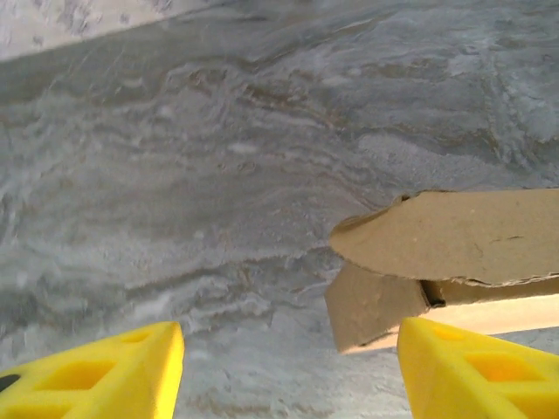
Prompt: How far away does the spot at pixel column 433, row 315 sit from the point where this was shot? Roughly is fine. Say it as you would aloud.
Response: One hundred forty-one millimetres.

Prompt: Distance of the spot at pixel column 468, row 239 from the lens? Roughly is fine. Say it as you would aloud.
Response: One hundred thirty millimetres.

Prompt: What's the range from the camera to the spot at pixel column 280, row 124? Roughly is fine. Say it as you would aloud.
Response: Four hundred fifteen millimetres.

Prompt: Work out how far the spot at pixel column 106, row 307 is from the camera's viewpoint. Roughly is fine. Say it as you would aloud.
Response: Three hundred twenty-five millimetres.

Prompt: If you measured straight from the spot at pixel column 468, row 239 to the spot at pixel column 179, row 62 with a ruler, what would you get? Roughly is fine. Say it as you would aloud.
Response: Four hundred forty-two millimetres.

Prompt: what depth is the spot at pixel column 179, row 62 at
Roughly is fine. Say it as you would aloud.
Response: Four hundred fifty-eight millimetres.

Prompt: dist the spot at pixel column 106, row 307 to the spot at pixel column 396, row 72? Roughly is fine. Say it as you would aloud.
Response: Four hundred forty-one millimetres.

